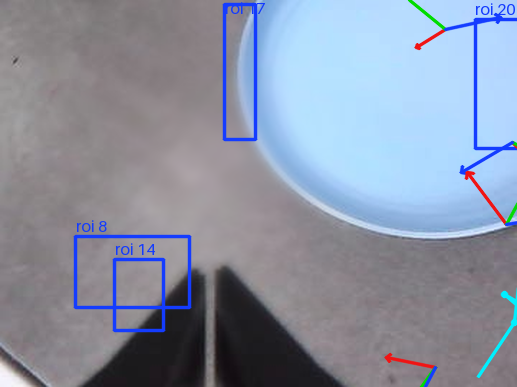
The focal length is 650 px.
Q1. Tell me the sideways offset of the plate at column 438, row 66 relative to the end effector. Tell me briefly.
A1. 0.130 m right, roughly.

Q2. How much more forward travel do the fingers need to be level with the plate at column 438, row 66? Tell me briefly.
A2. Approximately 0.250 m.

